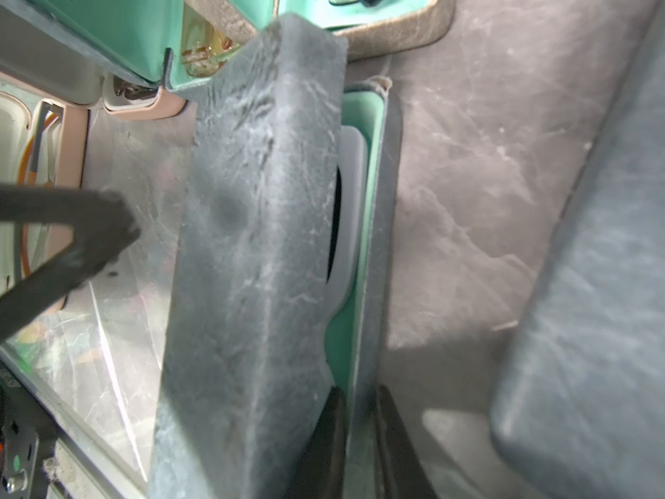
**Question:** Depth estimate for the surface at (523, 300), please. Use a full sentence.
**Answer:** The distance between the lens and the surface at (523, 300) is 0.078 meters.

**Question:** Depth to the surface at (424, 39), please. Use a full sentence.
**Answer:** Along the camera's viewing axis, the surface at (424, 39) is 0.092 meters out.

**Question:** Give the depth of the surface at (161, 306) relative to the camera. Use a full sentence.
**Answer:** From the viewpoint of this photo, the surface at (161, 306) is 0.166 meters away.

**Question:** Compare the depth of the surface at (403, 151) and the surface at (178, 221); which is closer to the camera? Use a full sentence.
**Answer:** Looking at the surface at (403, 151) and the surface at (178, 221), the camera sits closer to the surface at (403, 151).

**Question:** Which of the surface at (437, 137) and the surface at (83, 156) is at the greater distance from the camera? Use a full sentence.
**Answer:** From the camera's viewpoint, the farther of the surface at (437, 137) and the surface at (83, 156) is the surface at (83, 156).

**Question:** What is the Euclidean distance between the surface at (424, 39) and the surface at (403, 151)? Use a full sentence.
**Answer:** Measured in 3D, the distance from the surface at (424, 39) to the surface at (403, 151) is 0.035 meters.

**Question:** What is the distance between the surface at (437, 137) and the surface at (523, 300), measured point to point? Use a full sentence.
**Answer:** In the real scene, the surface at (437, 137) and the surface at (523, 300) are separated by 0.054 meters, point to point.

